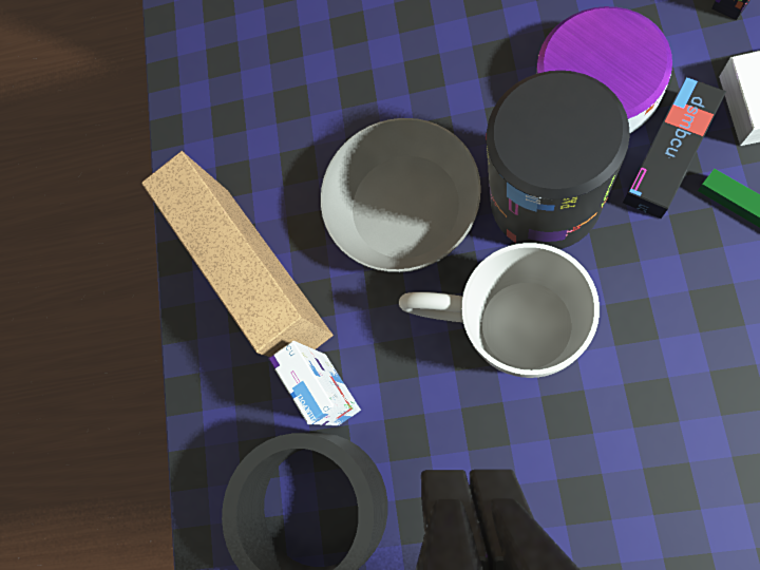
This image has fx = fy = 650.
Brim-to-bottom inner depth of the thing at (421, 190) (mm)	27
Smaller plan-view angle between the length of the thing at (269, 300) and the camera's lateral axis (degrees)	53
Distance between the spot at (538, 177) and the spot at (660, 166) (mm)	126
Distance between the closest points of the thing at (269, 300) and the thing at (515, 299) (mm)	54
